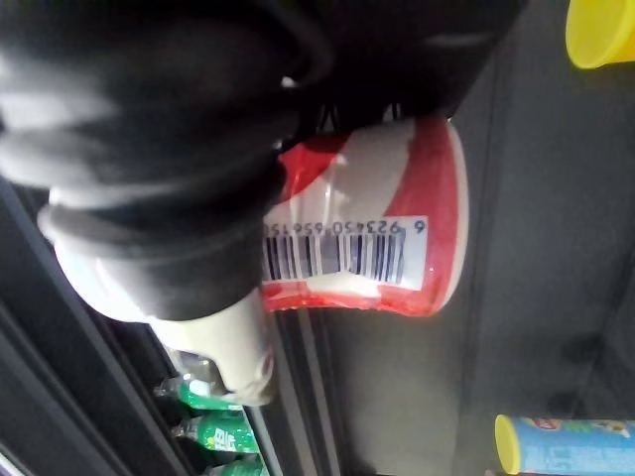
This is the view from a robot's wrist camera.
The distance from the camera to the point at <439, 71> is 3.0 inches.
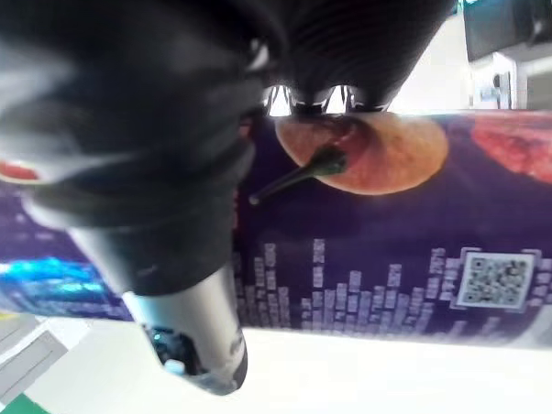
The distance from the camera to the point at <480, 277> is 3.1 inches.
